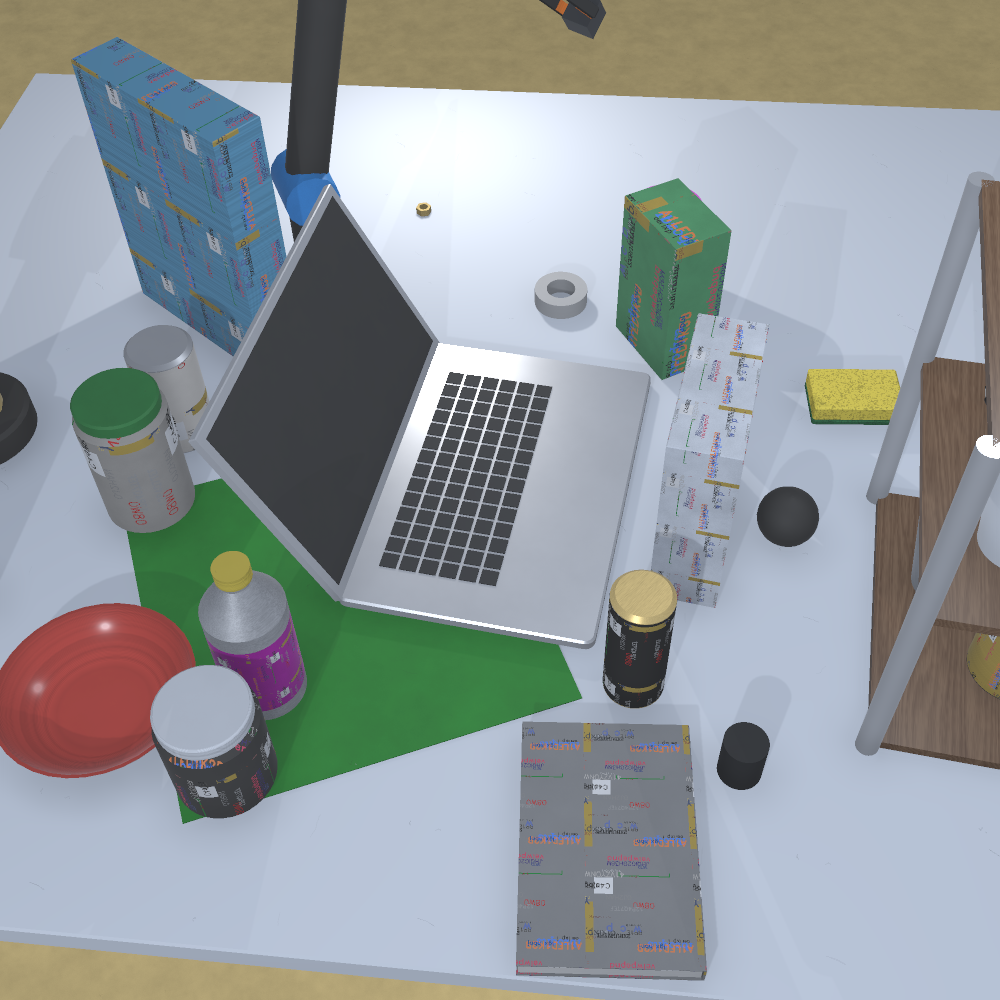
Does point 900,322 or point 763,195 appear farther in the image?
point 763,195

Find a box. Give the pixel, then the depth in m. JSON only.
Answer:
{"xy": [707, 455], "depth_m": 0.972}

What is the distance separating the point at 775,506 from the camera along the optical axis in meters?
1.129

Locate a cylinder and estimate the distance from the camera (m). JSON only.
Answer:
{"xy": [743, 755], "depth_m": 0.972}

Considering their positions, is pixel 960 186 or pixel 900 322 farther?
pixel 960 186

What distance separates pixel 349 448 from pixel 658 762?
411 mm

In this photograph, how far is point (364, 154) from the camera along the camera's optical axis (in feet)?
5.210

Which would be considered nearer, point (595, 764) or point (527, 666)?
point (595, 764)

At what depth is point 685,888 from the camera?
0.929 m

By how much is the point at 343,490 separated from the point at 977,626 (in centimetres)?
56.3

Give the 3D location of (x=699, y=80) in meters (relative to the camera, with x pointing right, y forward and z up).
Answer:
(0.532, 3.284, 1.119)

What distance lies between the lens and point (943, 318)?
3.321 feet

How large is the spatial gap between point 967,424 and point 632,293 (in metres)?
0.411

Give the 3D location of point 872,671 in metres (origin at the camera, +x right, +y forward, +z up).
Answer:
(0.321, 1.062, -0.148)

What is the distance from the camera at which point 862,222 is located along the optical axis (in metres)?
1.478

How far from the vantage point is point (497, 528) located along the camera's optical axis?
1.165m

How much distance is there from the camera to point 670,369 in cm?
130.3

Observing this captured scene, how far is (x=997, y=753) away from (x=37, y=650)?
0.815m

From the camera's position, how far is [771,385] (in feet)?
4.272
